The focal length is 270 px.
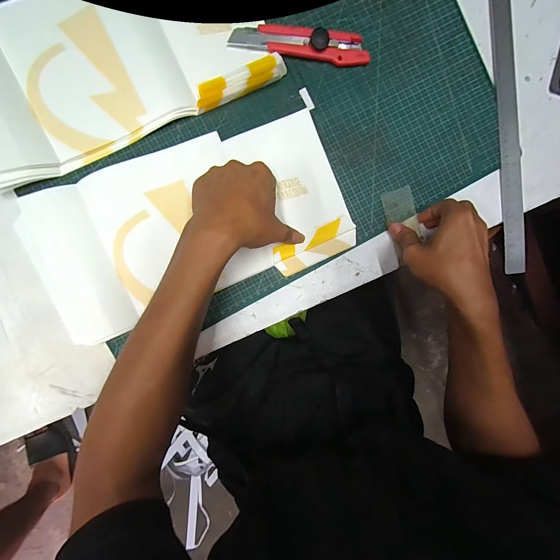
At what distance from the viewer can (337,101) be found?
1.126 ft

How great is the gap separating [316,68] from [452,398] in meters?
0.444

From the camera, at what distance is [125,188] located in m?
0.311

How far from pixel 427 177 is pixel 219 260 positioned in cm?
30.7

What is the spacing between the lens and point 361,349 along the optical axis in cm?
44.0

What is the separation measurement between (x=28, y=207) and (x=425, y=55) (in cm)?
51.6

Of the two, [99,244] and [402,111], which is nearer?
[99,244]

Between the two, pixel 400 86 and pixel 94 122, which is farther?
pixel 400 86

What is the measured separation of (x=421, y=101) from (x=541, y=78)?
18.8 centimetres

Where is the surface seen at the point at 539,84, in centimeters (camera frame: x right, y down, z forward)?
(36.4, -27.5, 37.7)

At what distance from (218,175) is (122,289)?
6.93 inches

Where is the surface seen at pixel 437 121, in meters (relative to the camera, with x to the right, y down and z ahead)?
(0.210, -0.211, 0.358)

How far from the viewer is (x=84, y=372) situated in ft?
1.066

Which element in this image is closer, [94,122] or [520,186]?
[94,122]

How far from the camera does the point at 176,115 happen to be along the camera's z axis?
317 millimetres

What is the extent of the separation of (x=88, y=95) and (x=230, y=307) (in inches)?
11.38

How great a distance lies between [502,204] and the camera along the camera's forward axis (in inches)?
14.61

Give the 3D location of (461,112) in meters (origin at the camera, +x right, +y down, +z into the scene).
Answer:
(0.243, -0.225, 0.361)

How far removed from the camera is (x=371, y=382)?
0.418 meters

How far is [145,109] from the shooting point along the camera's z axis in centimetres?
30.7

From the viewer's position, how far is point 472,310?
0.266 meters
